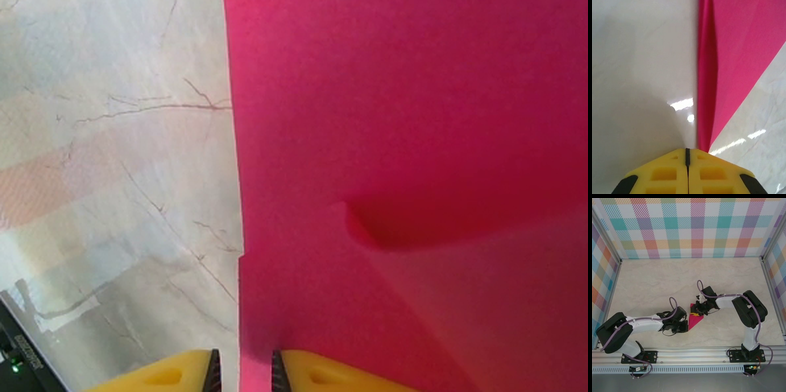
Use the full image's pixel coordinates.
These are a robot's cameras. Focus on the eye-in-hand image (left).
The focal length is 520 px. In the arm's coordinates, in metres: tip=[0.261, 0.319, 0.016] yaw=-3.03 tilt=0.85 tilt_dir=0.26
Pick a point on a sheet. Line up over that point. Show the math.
Sheet: at (443, 58)
Spot straight below the gripper: (272, 355)
Error right in the picture ≈ 0.020 m
Error up in the picture ≈ 0.062 m
Picture right, in the arm's axes = (cos(yaw), sin(yaw)) = (cos(-3.03), sin(-3.03)) = (-0.994, -0.111)
Picture up, in the arm's axes = (-sin(yaw), cos(yaw)) = (0.111, -0.994)
Move = error right * picture right + error up * picture up = 0.020 * (-0.994, -0.111) + 0.062 * (0.111, -0.994) = (-0.013, -0.064) m
Target = tip + move = (0.261, 0.319) + (-0.013, -0.064) = (0.248, 0.255) m
Length of the move = sqrt((-0.013)^2 + (-0.064)^2) = 0.065 m
Lined up already (within 0.02 m)? 0.065 >= 0.02, so no
